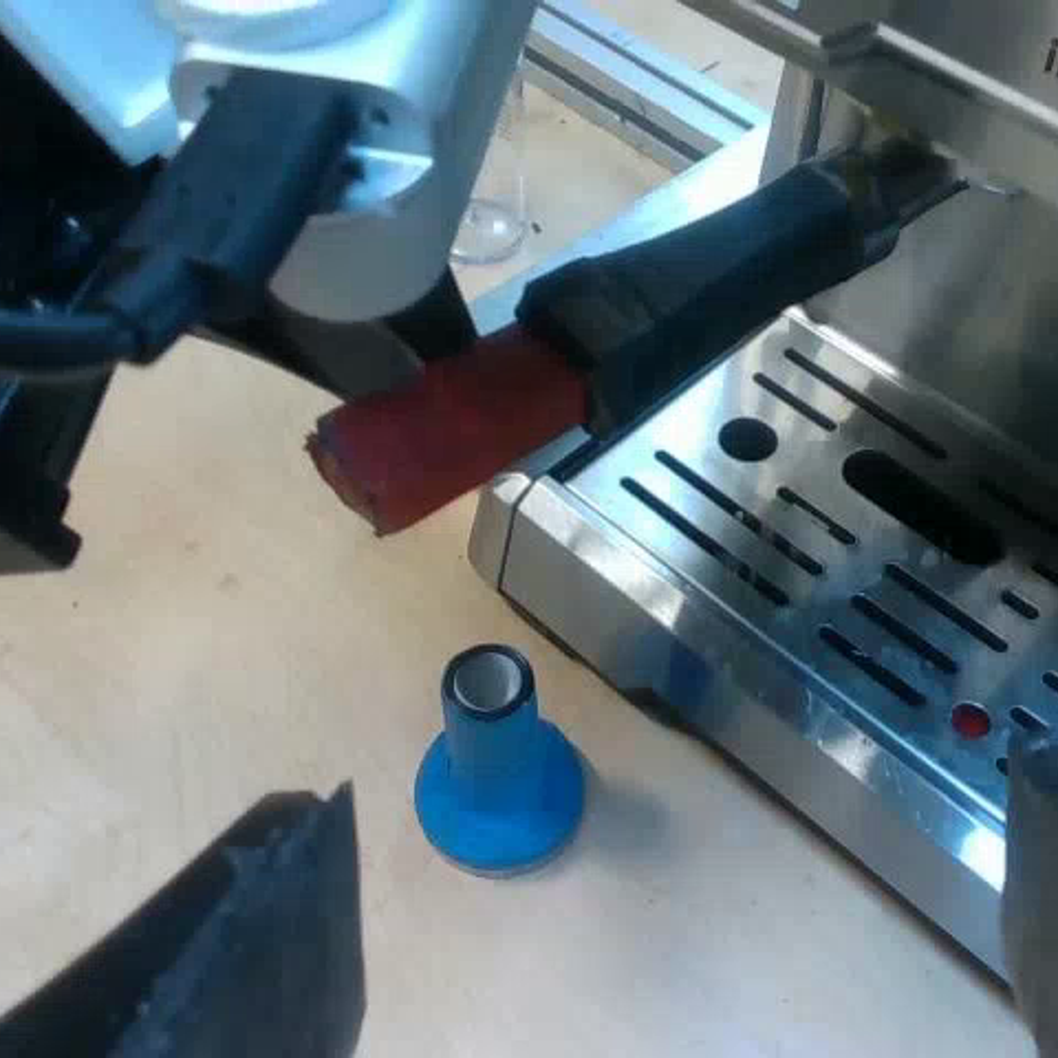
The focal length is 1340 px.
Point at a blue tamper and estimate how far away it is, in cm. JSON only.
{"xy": [499, 783], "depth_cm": 37.8}
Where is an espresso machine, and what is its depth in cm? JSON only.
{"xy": [1003, 497], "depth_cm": 41.8}
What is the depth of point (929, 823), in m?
0.351
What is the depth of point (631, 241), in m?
0.494
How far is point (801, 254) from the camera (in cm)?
26.8
